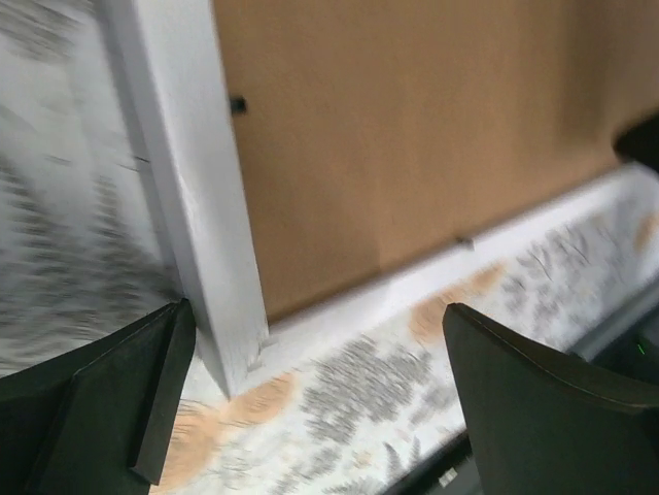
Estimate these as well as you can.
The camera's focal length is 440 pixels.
How far is the fingertip position from the brown backing board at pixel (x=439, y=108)?
About 0.102 meters
